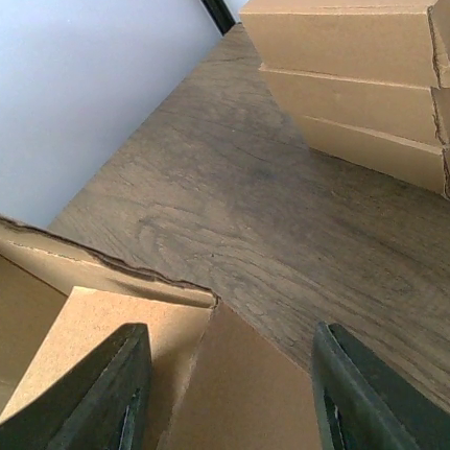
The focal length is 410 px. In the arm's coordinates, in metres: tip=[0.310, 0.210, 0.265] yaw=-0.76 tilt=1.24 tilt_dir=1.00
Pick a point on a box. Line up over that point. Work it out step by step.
Box: at (404, 16)
Going straight down, the gripper lands at: (241, 354)
Offset right in the picture ≈ 0.088 m
Offset up in the picture ≈ 0.218 m
Picture right, in the arm's axes = (cos(yaw), sin(yaw)) = (cos(-0.76), sin(-0.76)) = (0.725, -0.689)
Picture up, in the arm's axes = (-sin(yaw), cos(yaw)) = (0.689, 0.725)
Move = offset right × picture right + offset up × picture up = 0.088 × (0.725, -0.689) + 0.218 × (0.689, 0.725) = (0.214, 0.097) m
New position = tip + move = (0.310, 0.210) + (0.214, 0.097) = (0.524, 0.307) m
Length of the move = √(0.214² + 0.097²) = 0.235 m
Already lined up (within 0.02 m)? 0.235 ≥ 0.02, so no
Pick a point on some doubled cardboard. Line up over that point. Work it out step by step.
Doubled cardboard: at (441, 168)
Going straight down, the gripper lands at: (241, 354)
Offset right in the picture ≈ 0.089 m
Offset up in the picture ≈ 0.213 m
Picture right, in the arm's axes = (cos(yaw), sin(yaw)) = (cos(-0.76), sin(-0.76)) = (0.725, -0.689)
Picture up, in the arm's axes = (-sin(yaw), cos(yaw)) = (0.689, 0.725)
Move = offset right × picture right + offset up × picture up = 0.089 × (0.725, -0.689) + 0.213 × (0.689, 0.725) = (0.211, 0.093) m
New position = tip + move = (0.310, 0.210) + (0.211, 0.093) = (0.521, 0.303) m
Length of the move = √(0.211² + 0.093²) = 0.231 m
Already lined up (within 0.02 m)? 0.231 ≥ 0.02, so no
